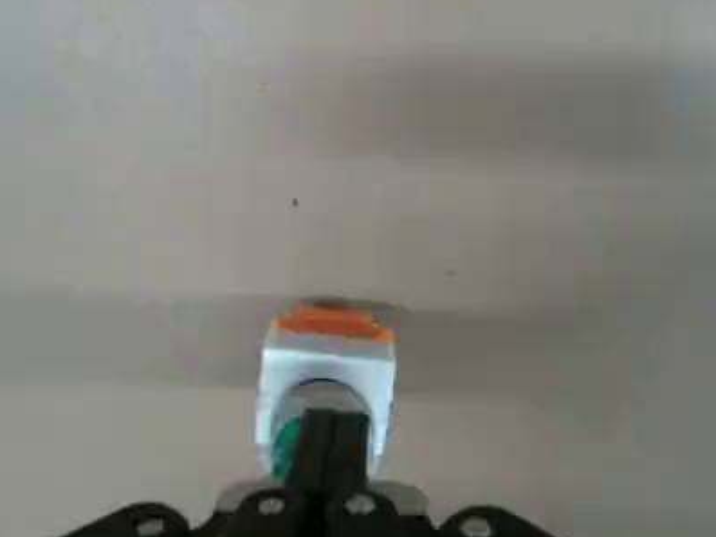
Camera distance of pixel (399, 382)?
Around 24.6 cm.
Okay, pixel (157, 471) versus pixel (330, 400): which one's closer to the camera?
Pixel (330, 400) sits closer.
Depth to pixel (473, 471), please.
Somewhere near 25.6 cm.
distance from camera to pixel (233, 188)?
I'd estimate 22.7 cm.
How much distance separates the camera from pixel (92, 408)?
I'd say 25.0 cm.
